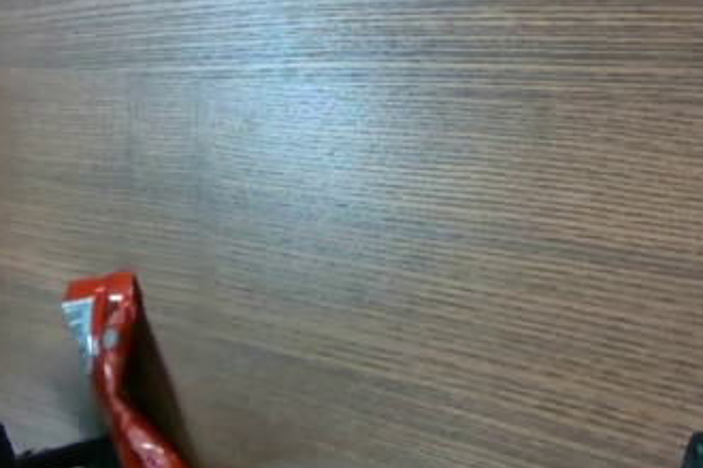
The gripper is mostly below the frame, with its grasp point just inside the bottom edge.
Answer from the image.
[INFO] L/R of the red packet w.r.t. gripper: left
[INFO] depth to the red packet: 11.6 inches
